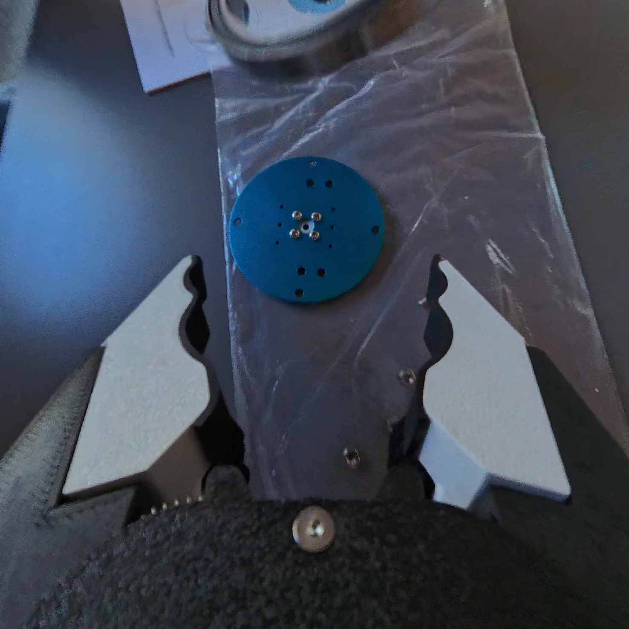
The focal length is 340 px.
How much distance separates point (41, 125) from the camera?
0.204m

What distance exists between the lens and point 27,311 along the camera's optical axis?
0.607ft

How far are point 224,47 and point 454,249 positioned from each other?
13.1 cm

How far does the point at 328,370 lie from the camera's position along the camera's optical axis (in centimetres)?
16.7

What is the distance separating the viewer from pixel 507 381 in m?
0.078

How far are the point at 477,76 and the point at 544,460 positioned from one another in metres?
0.210

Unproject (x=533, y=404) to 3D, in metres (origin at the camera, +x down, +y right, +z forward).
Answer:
(0.019, 0.046, 0.073)

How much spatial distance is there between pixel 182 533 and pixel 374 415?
121 mm

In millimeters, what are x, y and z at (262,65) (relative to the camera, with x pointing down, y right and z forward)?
(-75, -16, 99)

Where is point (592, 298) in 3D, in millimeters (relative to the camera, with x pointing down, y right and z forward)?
(-8, 134, 162)

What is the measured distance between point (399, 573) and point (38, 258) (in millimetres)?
225

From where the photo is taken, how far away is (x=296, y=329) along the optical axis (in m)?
0.171

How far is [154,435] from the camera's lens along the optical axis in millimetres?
69

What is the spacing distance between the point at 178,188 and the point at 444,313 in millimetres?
162

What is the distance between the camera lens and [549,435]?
0.220 ft

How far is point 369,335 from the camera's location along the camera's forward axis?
16.8 centimetres

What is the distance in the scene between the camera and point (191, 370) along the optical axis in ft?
0.270
